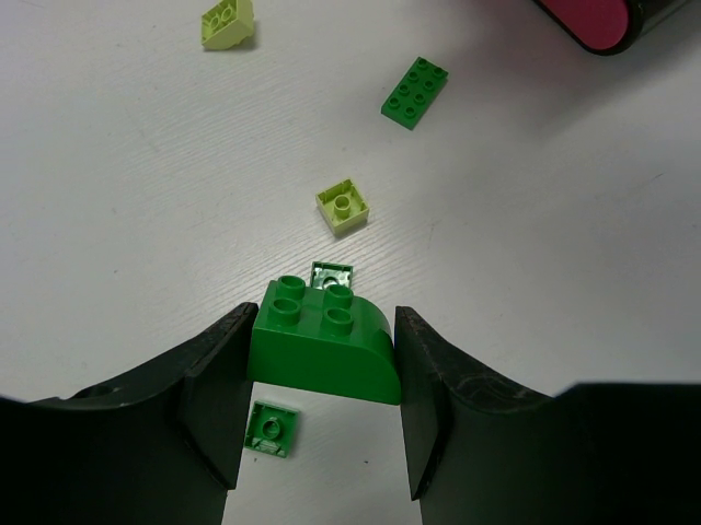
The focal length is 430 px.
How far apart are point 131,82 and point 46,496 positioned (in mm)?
418

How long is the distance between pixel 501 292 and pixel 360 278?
11.3cm

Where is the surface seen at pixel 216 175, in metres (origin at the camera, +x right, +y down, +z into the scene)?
(-0.107, -0.078, 0.365)

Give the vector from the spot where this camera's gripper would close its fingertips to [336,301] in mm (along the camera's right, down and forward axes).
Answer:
(4, -5, -8)

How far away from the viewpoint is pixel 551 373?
33.0 cm

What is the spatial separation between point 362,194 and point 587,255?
0.193 m

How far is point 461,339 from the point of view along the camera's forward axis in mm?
335

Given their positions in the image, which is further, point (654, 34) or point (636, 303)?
point (654, 34)

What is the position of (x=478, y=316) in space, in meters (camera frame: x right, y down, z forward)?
(0.107, 0.040, 0.340)

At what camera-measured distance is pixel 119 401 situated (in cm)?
6.7

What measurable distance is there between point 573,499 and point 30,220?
42.5 centimetres

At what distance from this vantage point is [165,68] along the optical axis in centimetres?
39.0

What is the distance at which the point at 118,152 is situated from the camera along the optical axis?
1.212 ft

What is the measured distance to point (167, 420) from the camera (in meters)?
0.075

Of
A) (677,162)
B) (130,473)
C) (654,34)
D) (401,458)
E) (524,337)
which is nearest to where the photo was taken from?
(130,473)

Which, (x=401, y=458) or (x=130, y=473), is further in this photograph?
(x=401, y=458)

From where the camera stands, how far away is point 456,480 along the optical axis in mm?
74

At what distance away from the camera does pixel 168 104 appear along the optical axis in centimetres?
38.1

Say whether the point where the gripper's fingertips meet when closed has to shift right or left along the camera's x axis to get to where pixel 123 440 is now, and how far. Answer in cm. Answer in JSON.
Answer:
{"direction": "left", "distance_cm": 2.6}

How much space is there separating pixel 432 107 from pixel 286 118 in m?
0.130

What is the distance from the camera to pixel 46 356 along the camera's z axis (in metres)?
0.328

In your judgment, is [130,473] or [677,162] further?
[677,162]

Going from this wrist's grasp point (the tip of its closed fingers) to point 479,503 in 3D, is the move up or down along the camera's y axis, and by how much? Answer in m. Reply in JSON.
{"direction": "down", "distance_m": 0.021}

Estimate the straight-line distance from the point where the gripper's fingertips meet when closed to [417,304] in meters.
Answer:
0.203

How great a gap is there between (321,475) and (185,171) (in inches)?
10.53

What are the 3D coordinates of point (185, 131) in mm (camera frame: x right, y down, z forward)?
(-137, -118, 375)

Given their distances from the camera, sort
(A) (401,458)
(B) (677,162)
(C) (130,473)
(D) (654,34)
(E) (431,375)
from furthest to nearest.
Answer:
(D) (654,34) > (B) (677,162) > (A) (401,458) > (E) (431,375) > (C) (130,473)
